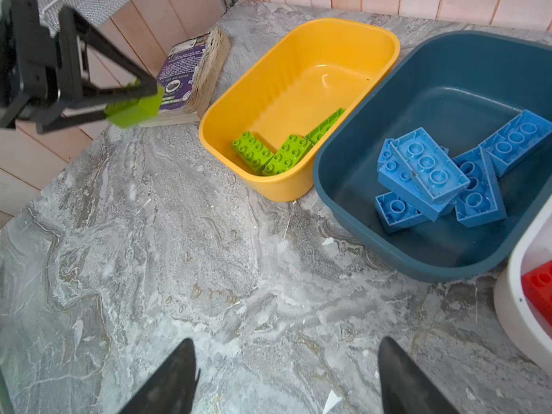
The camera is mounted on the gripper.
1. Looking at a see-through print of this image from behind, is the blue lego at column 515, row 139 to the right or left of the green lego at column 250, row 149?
left
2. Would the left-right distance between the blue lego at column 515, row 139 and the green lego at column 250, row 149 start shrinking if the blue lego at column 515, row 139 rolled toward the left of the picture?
yes
